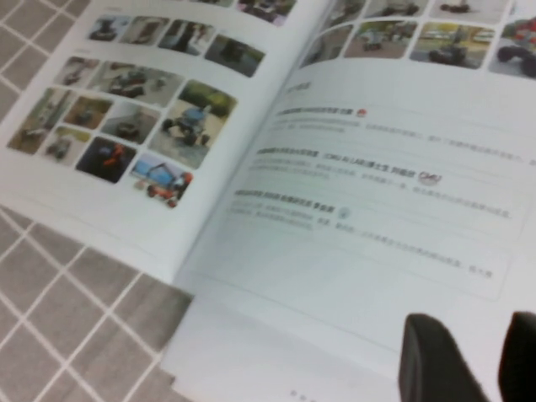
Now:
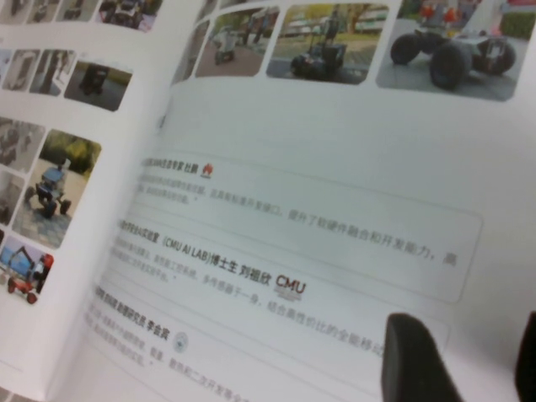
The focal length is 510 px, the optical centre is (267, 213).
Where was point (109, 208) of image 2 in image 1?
[246, 142]
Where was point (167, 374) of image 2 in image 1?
[333, 233]
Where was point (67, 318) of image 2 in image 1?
[206, 217]
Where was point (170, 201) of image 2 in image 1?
[326, 130]
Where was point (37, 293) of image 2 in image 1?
[177, 200]
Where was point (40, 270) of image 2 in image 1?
[181, 183]
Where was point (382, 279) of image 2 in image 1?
[495, 174]
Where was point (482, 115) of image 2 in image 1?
out of view
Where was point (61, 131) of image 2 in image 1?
[202, 82]
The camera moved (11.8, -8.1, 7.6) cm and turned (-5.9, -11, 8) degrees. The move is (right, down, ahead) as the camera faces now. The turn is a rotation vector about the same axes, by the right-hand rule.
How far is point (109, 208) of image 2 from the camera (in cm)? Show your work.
Match in image 1: (246, 142)
Lens distortion: small
With the camera's turn undone = (246, 142) rotated by (5.9, 11, -8) degrees = (331, 83)
Shift in x = 331 - 109 = 222 px
Pixels from centre = 331 - 267 = 64 px
Depth = (focal length × move right - pixels from centre × move ahead) / shift = (510 × 11.8 - 64 × 7.6) / 222 = (6018 - 486.4) / 222 = 5531.6 / 222 = 24.9 cm
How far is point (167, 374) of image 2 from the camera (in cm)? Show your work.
Match in image 1: (333, 233)
Lens distortion: small
With the camera's turn undone = (333, 233) rotated by (5.9, 11, -8) degrees = (435, 163)
Shift in x = 435 - 167 = 268 px
Pixels from centre = 435 - 267 = 168 px
Depth = (focal length × move right - pixels from centre × move ahead) / shift = (510 × 11.8 - 168 × 7.6) / 268 = (6018 - 1276.8) / 268 = 4741.2 / 268 = 17.7 cm
